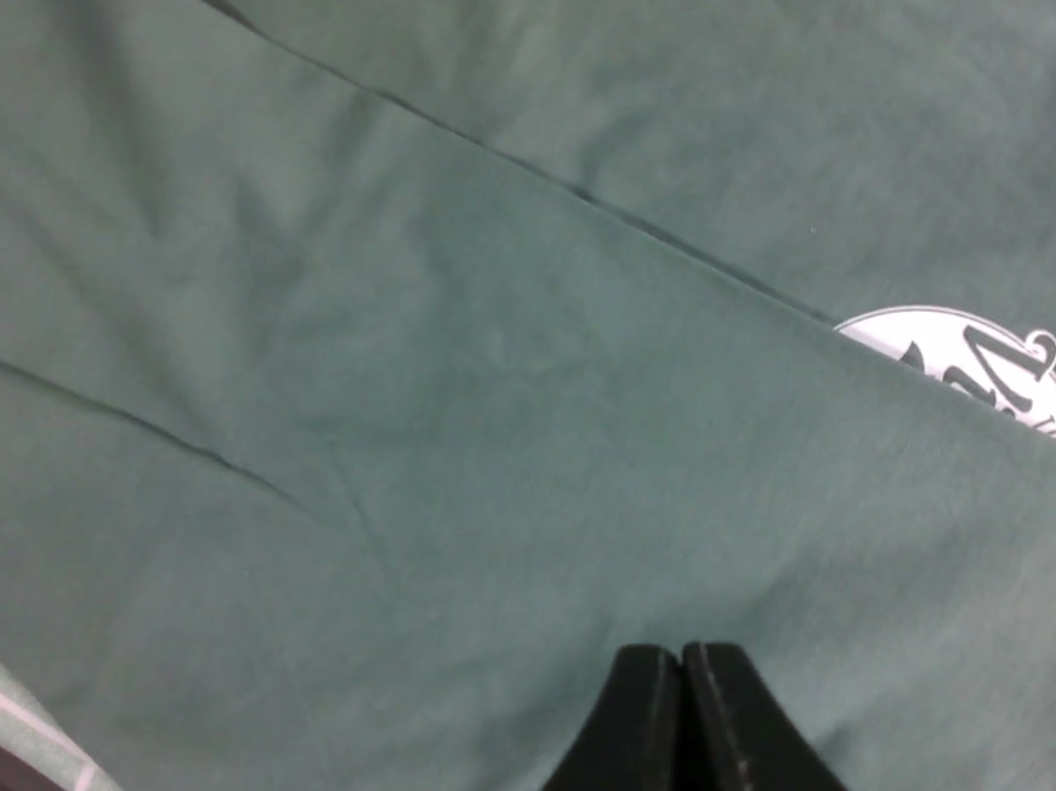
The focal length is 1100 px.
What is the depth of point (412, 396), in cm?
27.0
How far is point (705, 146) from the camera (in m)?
0.271
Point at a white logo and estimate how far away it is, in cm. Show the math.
Location: (972, 371)
Endpoints: (961, 390), (995, 323)
Size in the image = sqrt((995 - 961)^2 + (390 - 323)^2) = 75 px
Real size ≈ 1.8 cm
Distance from the camera = focal length * real size / size in the image = 1100 * 1.8 / 75 = 26.4 cm
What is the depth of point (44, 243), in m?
0.275
